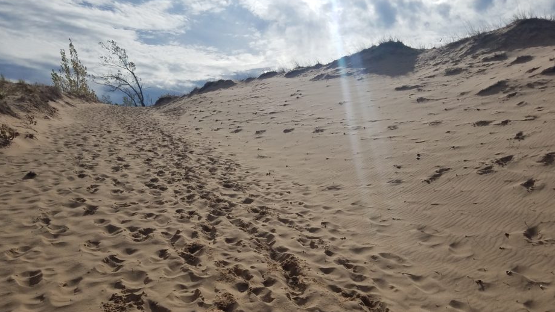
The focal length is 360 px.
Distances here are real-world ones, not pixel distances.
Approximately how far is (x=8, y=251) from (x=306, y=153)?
6319 mm

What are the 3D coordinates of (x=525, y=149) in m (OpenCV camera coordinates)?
(4.08, -0.10, 5.88)

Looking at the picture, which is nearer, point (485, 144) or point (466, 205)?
point (466, 205)

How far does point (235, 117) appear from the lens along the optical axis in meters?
14.9

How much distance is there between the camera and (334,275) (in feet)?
12.7

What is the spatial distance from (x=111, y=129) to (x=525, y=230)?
487 inches

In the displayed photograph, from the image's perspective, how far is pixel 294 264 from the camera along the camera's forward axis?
13.3 feet

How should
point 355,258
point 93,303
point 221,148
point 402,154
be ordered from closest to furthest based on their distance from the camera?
point 93,303, point 355,258, point 402,154, point 221,148

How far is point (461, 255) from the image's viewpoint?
13.2 feet

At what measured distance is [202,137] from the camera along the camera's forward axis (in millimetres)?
12005

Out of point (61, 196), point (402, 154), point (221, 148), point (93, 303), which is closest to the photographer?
point (93, 303)

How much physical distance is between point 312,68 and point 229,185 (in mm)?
15936

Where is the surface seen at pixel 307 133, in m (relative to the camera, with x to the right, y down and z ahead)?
(0.90, -0.67, 10.59)

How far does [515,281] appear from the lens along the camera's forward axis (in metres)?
3.50

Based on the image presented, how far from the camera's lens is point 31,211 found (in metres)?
4.97

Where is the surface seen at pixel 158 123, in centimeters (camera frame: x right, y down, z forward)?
(-515, -140, 1548)

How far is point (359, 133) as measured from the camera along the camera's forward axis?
9.47 meters

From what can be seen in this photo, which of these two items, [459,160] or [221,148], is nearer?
[459,160]

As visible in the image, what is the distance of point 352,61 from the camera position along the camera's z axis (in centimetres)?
1967

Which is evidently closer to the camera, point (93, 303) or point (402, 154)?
point (93, 303)

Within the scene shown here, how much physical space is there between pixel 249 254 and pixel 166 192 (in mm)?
2547

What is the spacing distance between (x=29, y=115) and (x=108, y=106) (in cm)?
1369

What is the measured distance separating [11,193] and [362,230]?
538cm
